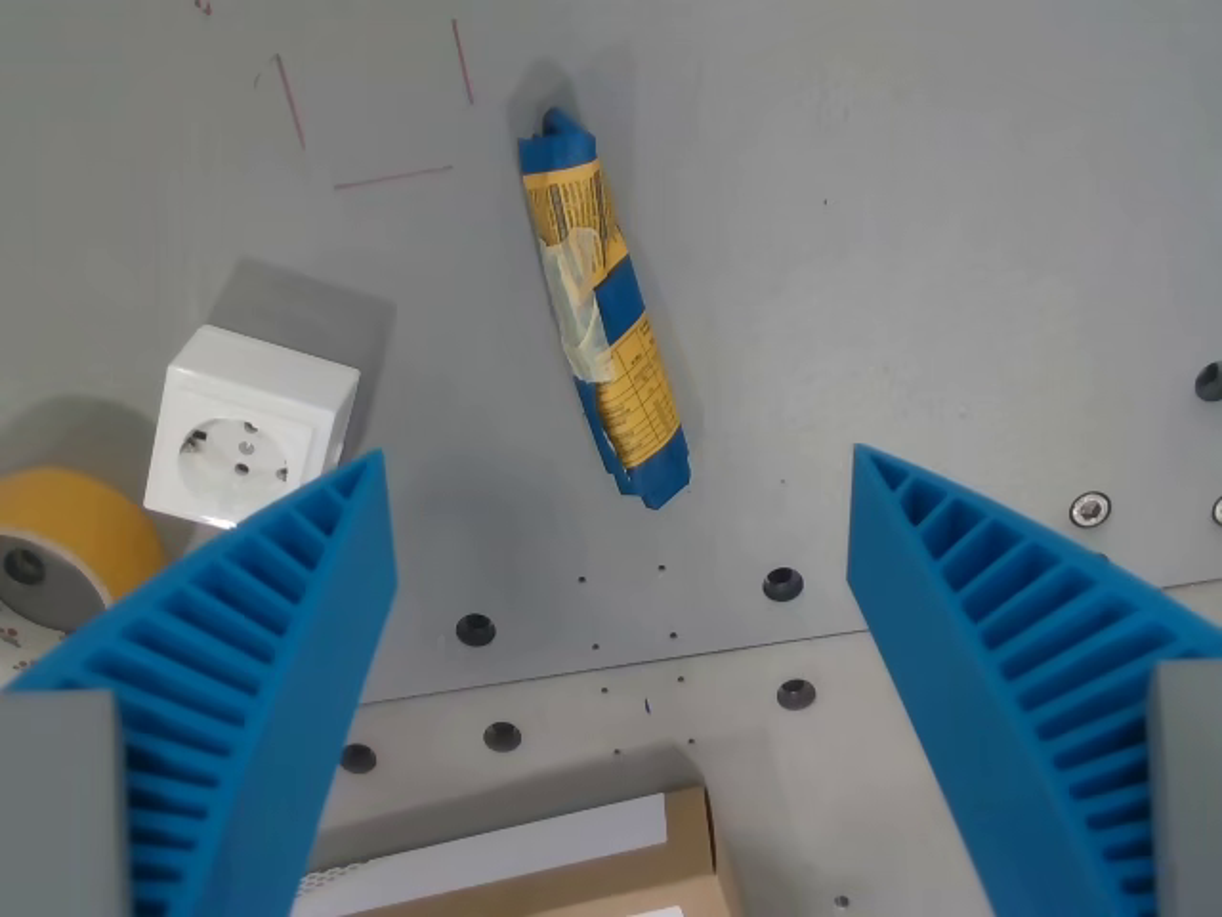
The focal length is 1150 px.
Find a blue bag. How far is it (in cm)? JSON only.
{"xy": [602, 314], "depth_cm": 42.9}
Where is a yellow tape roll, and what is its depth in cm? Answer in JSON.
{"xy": [58, 545], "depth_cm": 44.7}
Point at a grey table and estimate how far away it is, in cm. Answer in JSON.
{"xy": [915, 230], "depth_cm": 44.8}
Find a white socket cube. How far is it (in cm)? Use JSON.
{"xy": [249, 423], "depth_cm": 45.2}
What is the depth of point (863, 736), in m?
0.554
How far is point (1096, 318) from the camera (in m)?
0.465
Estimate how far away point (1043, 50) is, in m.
0.420
